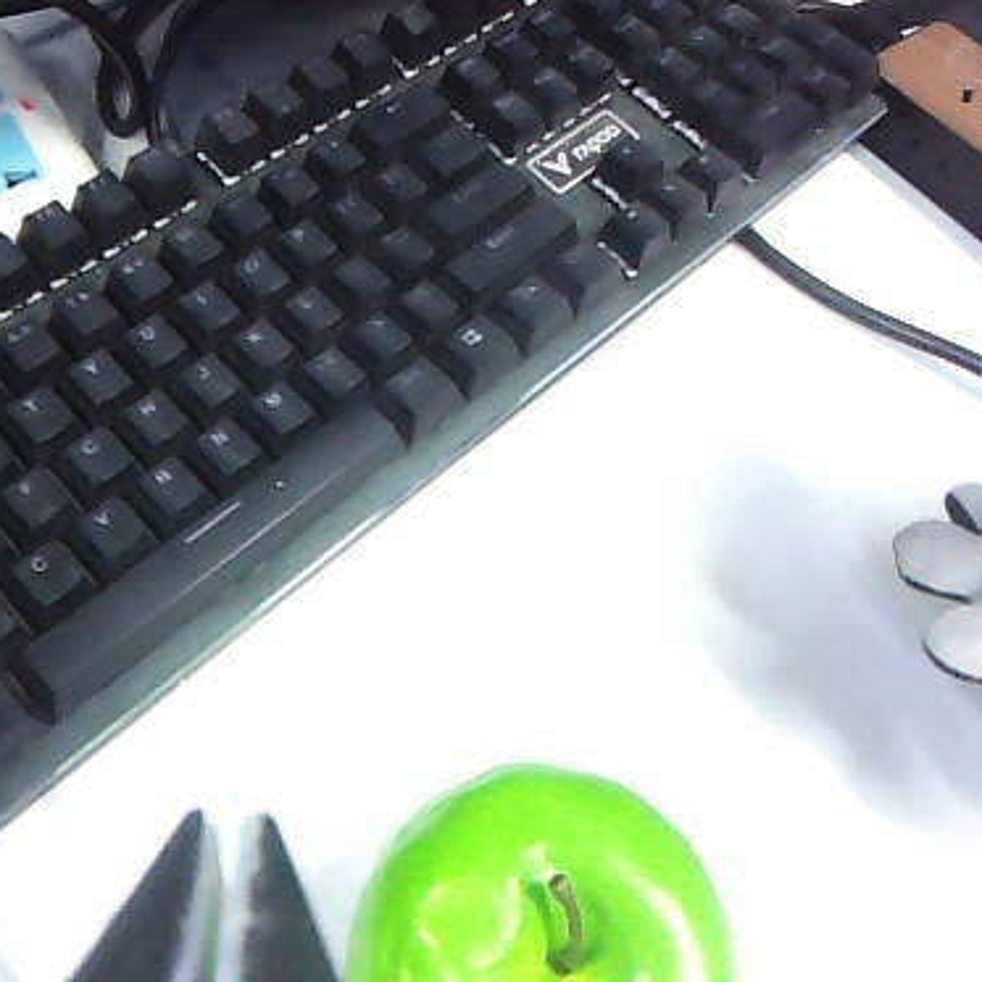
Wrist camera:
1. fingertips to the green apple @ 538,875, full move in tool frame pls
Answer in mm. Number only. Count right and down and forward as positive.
(+45, +121, +90)
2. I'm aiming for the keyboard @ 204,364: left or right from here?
left
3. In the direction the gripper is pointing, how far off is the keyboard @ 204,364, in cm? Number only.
22.5
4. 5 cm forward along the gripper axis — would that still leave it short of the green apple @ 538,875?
yes
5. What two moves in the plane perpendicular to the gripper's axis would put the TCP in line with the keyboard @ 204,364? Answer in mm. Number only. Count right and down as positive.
(-33, +85)
